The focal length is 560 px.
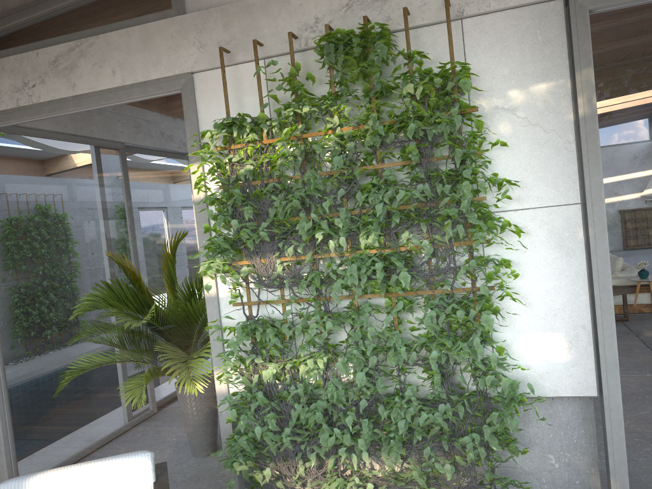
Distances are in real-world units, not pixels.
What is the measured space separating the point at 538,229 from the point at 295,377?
152 cm

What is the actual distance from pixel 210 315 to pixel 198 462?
0.93m

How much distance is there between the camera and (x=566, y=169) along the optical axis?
8.87 feet

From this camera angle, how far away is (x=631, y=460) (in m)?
2.73

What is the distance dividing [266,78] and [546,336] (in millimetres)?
1922

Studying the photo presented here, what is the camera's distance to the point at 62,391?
370cm

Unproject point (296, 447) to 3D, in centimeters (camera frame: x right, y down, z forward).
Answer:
(-16, 110, 306)

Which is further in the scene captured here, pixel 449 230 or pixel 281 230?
pixel 281 230

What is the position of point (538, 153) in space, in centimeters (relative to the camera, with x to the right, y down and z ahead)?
(103, -44, 274)

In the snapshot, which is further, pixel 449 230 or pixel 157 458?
pixel 157 458

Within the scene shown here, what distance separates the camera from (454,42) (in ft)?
9.22

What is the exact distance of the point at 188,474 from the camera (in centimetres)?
347

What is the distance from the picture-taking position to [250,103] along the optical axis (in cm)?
315

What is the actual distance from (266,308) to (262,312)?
0.18 meters

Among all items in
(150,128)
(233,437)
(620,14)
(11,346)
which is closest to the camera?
(620,14)

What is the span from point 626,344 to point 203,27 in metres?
2.75

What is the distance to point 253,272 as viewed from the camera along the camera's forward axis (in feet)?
9.86

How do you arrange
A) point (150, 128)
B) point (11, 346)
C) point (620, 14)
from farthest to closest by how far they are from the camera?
point (11, 346), point (150, 128), point (620, 14)

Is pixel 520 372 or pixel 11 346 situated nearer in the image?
pixel 520 372

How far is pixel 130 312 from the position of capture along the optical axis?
11.5ft

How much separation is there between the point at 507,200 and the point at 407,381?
1070 mm

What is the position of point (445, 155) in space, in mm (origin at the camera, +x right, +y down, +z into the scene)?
(576, -428, 2723)

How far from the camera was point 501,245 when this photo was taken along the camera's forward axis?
9.23ft
